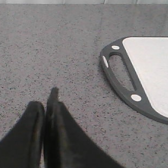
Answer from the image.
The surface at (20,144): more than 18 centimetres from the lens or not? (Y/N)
N
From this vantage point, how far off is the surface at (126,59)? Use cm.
Around 50.4 centimetres.
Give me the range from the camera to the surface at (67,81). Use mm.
It's 447 millimetres away.
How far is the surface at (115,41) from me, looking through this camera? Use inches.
Maybe 21.8 inches.
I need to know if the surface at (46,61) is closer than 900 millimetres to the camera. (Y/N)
Y
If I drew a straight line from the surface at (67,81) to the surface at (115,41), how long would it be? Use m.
About 0.162 metres, straight-line.
